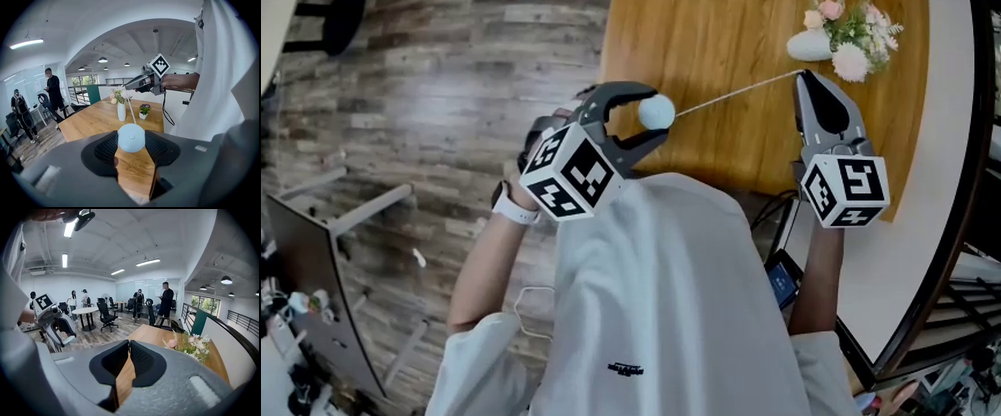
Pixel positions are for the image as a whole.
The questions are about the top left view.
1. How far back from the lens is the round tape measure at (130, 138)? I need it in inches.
3.5
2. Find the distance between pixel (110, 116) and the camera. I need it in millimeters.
619
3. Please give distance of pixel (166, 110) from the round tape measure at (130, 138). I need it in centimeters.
99.1
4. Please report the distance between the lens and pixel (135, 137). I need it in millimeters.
90
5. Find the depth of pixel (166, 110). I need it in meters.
0.889
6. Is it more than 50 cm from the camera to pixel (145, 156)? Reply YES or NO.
NO
